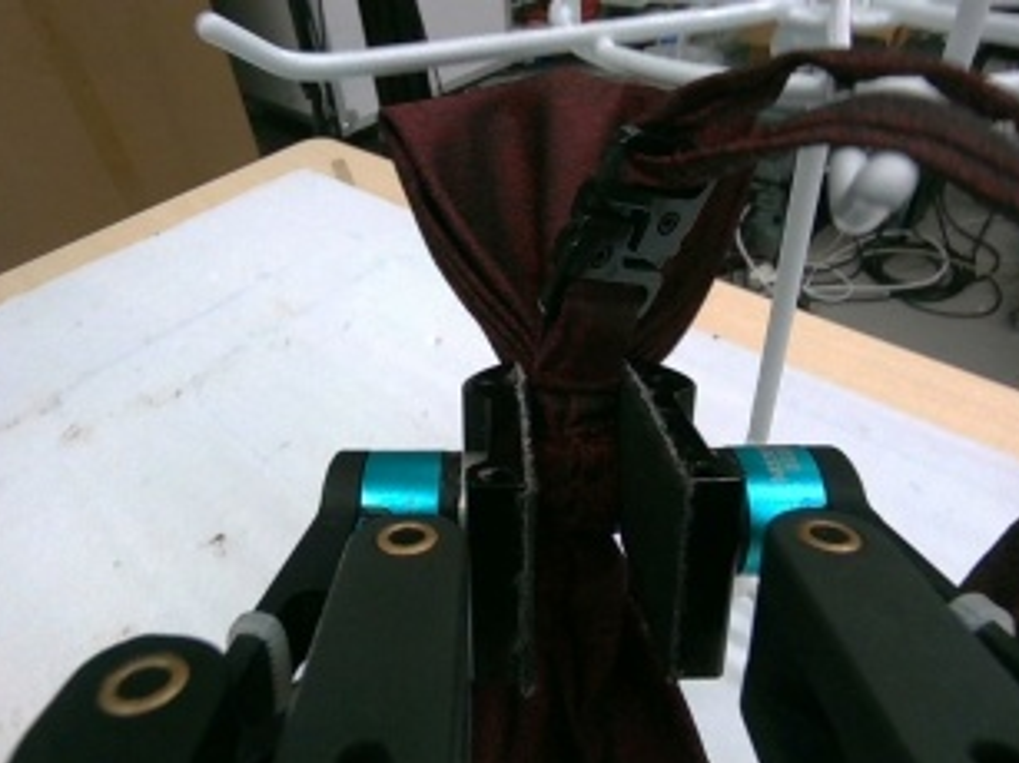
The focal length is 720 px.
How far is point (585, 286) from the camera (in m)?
0.099
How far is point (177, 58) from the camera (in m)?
1.710
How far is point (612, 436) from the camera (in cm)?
10.6
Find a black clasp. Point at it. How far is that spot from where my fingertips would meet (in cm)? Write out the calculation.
Where the fingertips would meet: at (553, 439), depth ~ 11.2 cm
Black clasp: at (632, 223), depth ~ 9.5 cm
Forward = object depth - fingertip depth = 9.5 - 11.2 = -1.7 cm
Right of the fingertips ~ 0.9 cm
Down from the fingertips ~ -2.9 cm
Total distance = sqrt(forward**2 + right**2 + down**2) = sqrt((-1.7)**2 + 0.9**2 + (-2.9)**2) = 3.5 cm
